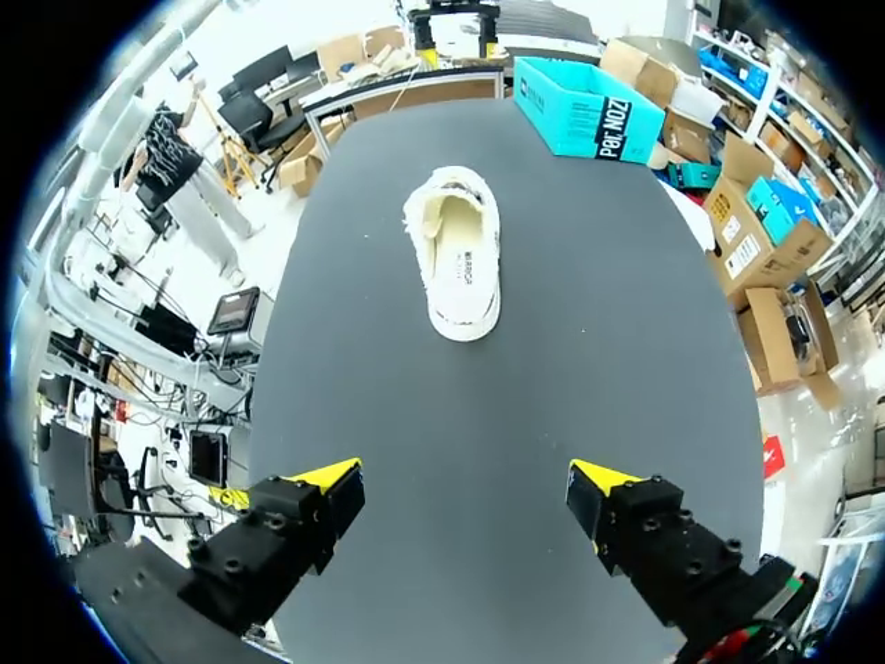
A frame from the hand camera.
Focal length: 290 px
Query: Please tell me the depth of the shoe as seen from the camera.
Result: 33.6 centimetres
Query: Grasp planning: width of the shoe?
Result: 8.5 centimetres
